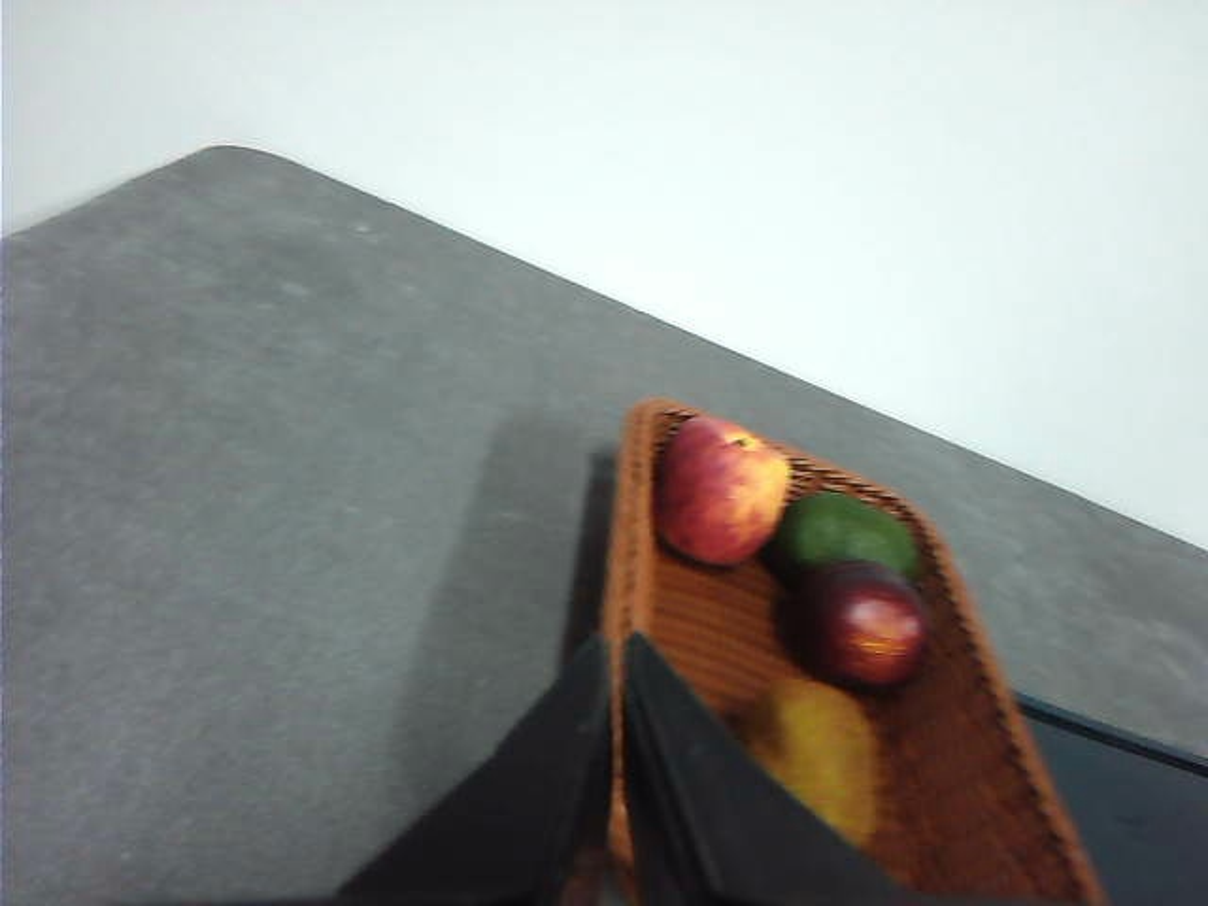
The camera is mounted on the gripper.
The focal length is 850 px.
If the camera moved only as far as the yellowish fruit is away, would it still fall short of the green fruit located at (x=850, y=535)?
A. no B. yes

B.

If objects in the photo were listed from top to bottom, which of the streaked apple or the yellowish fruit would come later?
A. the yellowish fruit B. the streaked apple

A.

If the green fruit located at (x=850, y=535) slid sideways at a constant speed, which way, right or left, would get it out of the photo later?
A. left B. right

A.

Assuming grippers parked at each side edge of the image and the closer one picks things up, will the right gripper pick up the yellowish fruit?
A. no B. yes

B.

